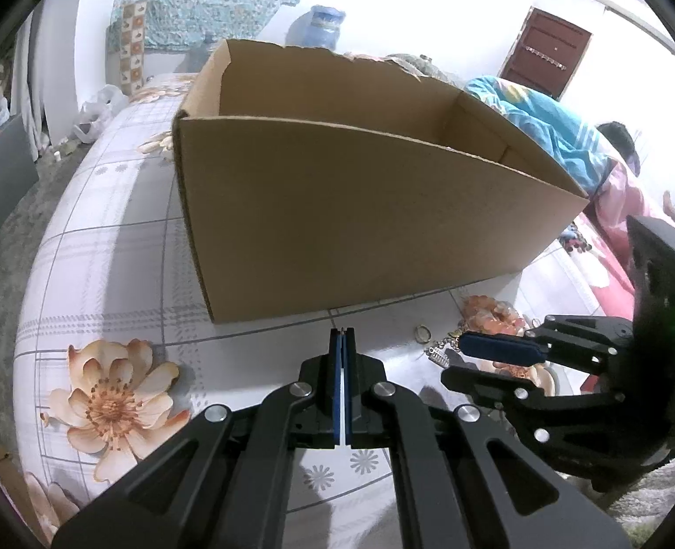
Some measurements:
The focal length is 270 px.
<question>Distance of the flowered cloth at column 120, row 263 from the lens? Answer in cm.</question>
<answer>It's roughly 13.8 centimetres from the lens.</answer>
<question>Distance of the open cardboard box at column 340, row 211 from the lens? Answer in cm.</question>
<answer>It's roughly 9.5 centimetres from the lens.</answer>
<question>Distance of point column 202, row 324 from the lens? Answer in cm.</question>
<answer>It's roughly 13.7 centimetres from the lens.</answer>
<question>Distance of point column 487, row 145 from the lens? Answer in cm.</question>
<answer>It's roughly 26.2 centimetres from the lens.</answer>
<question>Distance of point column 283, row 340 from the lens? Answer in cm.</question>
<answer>It's roughly 14.6 centimetres from the lens.</answer>
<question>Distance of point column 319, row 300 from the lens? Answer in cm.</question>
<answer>It's roughly 15.0 centimetres from the lens.</answer>
